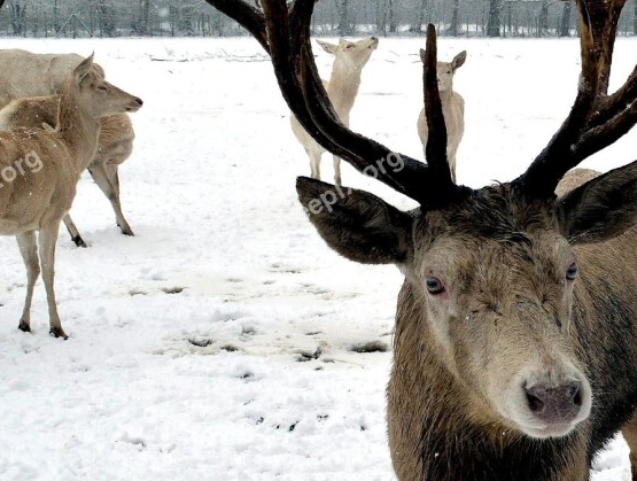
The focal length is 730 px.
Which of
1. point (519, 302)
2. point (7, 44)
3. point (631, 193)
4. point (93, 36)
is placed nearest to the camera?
point (519, 302)

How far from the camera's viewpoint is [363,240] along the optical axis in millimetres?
2729

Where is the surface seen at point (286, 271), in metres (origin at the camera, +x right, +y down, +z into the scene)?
(-0.36, 0.35, 8.34)

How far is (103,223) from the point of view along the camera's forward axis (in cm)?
1027

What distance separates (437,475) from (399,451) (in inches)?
10.1

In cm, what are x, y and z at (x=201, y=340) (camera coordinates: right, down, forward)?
(-100, 86, 636)

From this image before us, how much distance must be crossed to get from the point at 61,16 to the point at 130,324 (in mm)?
59810

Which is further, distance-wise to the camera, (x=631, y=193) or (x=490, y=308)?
(x=631, y=193)

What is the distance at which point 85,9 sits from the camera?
59.3 metres

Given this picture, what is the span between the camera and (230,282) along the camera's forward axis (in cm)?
793

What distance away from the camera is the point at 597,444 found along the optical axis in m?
2.97

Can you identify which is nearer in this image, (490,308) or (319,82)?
(490,308)

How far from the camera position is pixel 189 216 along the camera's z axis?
35.3 ft

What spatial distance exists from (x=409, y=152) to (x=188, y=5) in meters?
48.1

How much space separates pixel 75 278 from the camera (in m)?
8.00

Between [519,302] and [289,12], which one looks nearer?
[519,302]

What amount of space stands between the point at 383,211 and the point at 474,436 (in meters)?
0.87

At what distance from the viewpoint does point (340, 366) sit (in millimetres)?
5741

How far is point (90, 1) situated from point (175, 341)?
57524mm

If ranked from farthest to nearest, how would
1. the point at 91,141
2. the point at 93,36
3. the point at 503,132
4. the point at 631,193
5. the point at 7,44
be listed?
1. the point at 93,36
2. the point at 7,44
3. the point at 503,132
4. the point at 91,141
5. the point at 631,193

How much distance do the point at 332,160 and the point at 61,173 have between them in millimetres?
8006

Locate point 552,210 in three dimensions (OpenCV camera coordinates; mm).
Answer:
(846, -108, 2576)

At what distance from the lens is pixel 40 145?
6869 mm
